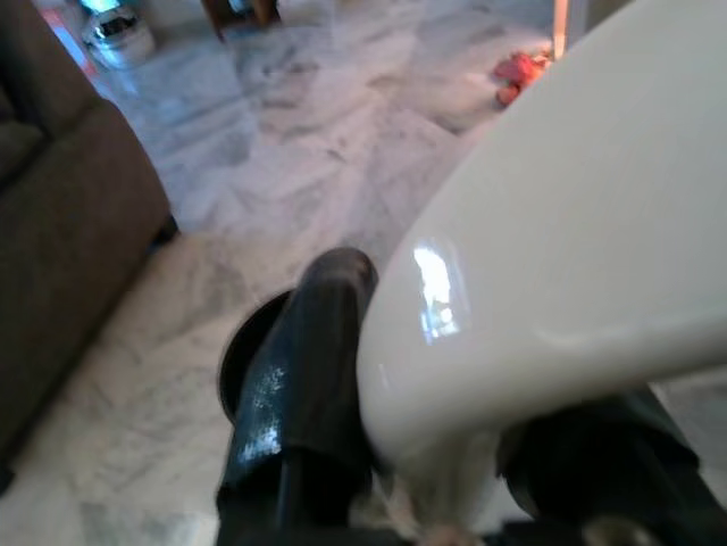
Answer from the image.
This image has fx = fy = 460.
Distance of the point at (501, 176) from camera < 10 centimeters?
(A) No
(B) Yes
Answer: B
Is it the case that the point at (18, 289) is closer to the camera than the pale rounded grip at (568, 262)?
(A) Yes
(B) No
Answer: B
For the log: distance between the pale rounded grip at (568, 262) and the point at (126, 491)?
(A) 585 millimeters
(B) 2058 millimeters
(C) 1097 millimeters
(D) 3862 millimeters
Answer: C
